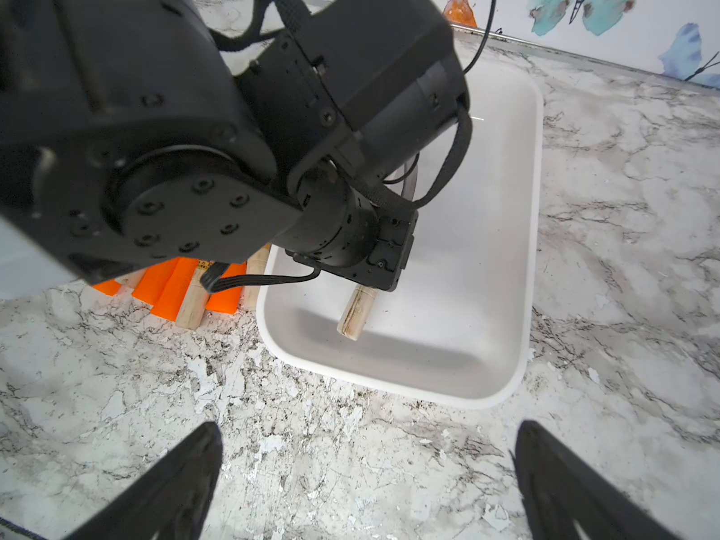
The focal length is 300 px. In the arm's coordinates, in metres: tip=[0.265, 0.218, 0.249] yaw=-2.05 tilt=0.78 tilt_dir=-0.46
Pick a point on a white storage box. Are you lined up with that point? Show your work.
White storage box: pixel (528, 233)
Spot straight below the gripper: (363, 394)
Error right in the image ≈ 0.158 m
Error up in the image ≈ 0.141 m
Image right, in the arm's axes = (cos(yaw), sin(yaw)) = (cos(-2.05), sin(-2.05)) = (-0.461, -0.887)
Image up, in the arm's axes = (-sin(yaw), cos(yaw)) = (0.887, -0.461)
Move = error right × image right + error up × image up = 0.158 × (-0.461, -0.887) + 0.141 × (0.887, -0.461) = (0.052, -0.205) m
Target = tip + move = (0.265, 0.218) + (0.052, -0.205) = (0.317, 0.013) m
Length of the move = √(0.052² + (-0.205)²) = 0.211 m
Lined up (within 0.02 m)? 0.211 ≥ 0.02, so no
